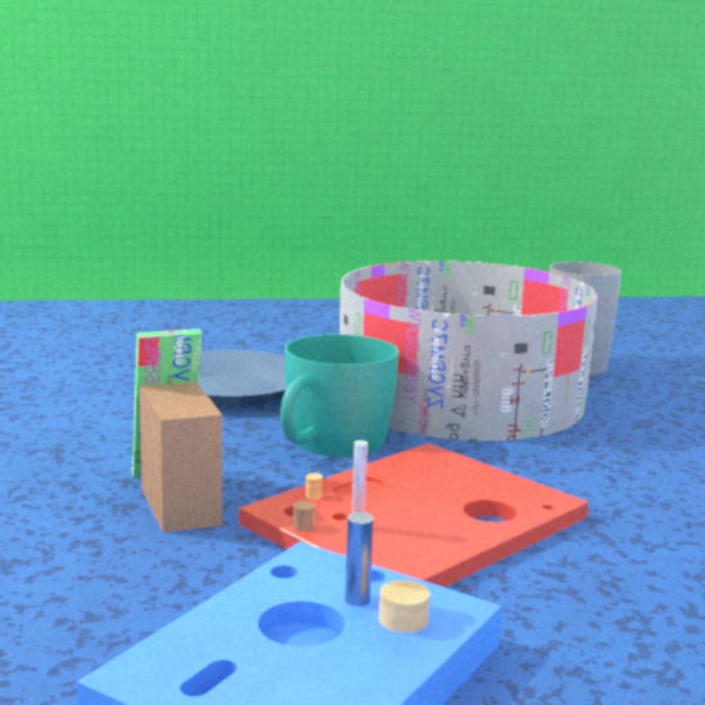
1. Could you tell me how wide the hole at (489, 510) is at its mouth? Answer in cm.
3.9 cm
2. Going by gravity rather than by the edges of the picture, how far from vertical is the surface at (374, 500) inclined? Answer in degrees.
90°
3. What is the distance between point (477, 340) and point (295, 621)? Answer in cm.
38.0 cm
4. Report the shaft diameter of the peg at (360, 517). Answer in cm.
1.5 cm
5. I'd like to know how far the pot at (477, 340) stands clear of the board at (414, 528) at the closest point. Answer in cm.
5.0 cm
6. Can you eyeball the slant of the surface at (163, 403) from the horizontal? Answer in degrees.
0°
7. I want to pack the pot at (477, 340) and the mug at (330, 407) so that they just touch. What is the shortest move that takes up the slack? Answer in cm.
0.7 cm
